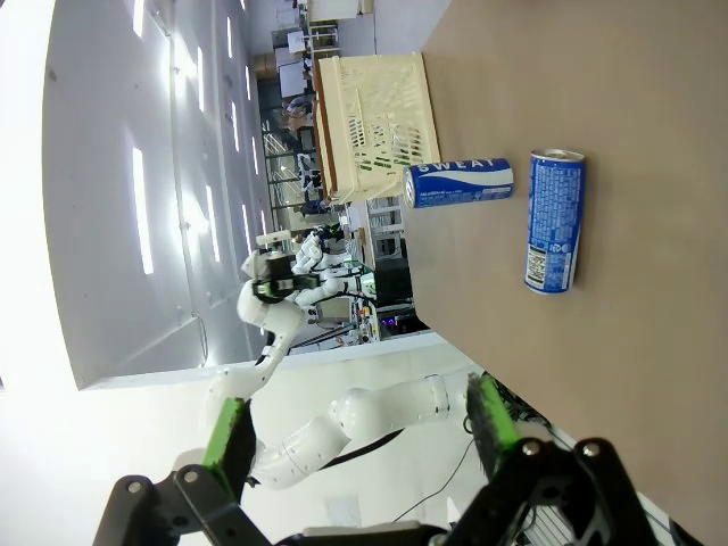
Measured from the camera, the cream Shopping basket located at 375,126 is 0.695 metres away.
The depth of the surface at 544,30 is 0.326 metres.
Relative to the camera, the surface at 647,135 sits at a depth of 0.240 metres.
distance from the cream Shopping basket located at 375,126 to the surface at 490,18 is roughly 0.312 metres
For the surface at 391,278 versus the surface at 113,267, the deeper object is the surface at 391,278.
The camera is separated from the surface at 490,18 by 0.420 metres.
The range offset of the surface at 89,411 beyond the surface at 425,104 is 1.140 metres.
